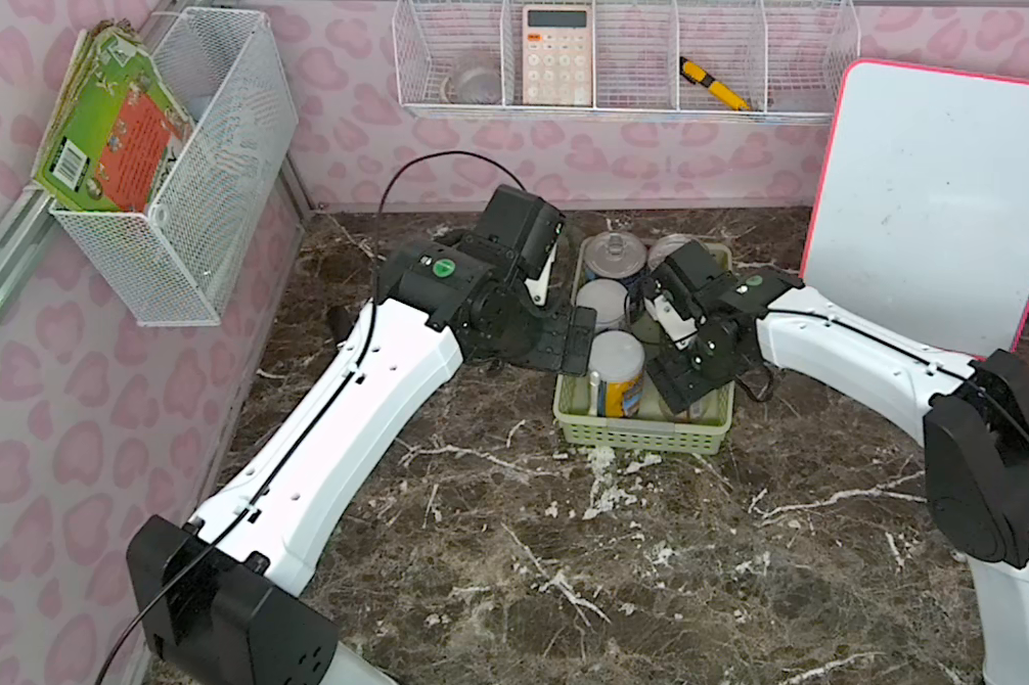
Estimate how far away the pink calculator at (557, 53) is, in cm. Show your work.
Edge pixels: (557, 2), (557, 104)
Real size ≈ 12.7 cm
Apparent size = 104 - 2 = 102 px
Focal length ≈ 770 px
Depth = focal length × real size / apparent size = 770 × 12.7 / 102 = 95.9 cm
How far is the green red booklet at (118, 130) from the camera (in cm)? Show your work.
Edge pixels: (91, 212), (146, 49)
Real size ≈ 17.5 cm
Apparent size = √((146 - 91)² + (212 - 49)²) = 172 px
Depth = focal length × real size / apparent size = 770 × 17.5 / 172 = 78.3 cm
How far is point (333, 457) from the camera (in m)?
0.45
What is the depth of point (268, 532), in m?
0.42
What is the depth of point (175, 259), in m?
0.74
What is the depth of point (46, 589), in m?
0.74
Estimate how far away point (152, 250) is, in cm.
72.9
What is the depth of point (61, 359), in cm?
76.3
